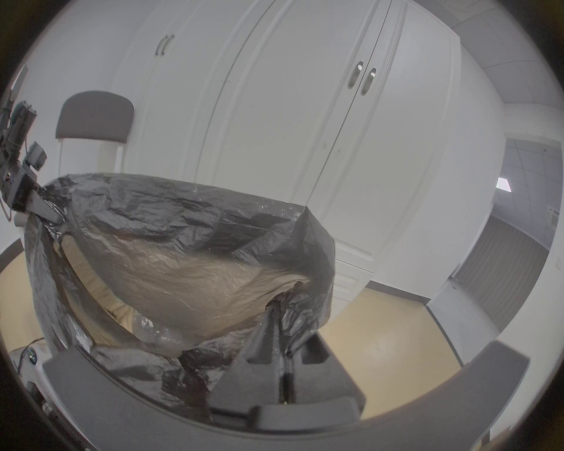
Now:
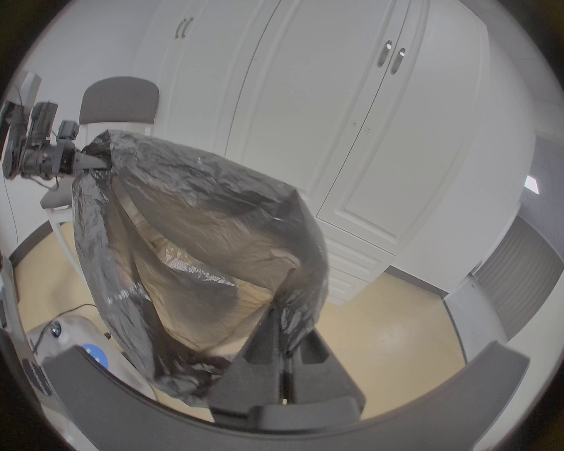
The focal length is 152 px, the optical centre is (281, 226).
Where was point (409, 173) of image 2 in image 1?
[380, 192]
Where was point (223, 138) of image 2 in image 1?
[194, 160]
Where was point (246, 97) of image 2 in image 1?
[217, 119]
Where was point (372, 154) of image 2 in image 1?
[343, 175]
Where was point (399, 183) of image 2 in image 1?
[371, 202]
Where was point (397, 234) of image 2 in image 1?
[373, 252]
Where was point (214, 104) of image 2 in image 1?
[186, 125]
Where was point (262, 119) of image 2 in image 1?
[233, 142]
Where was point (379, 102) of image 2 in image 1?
[349, 123]
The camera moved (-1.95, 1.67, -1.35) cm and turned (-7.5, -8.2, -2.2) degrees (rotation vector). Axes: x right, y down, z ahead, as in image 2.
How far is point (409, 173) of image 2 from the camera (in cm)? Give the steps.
In image 1: (380, 192)
Lens distortion: too large to triangulate
Depth by eye ≈ 39.1 cm
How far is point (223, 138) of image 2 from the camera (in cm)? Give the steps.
In image 1: (194, 160)
Lens distortion: too large to triangulate
Depth by eye ≈ 47.5 cm
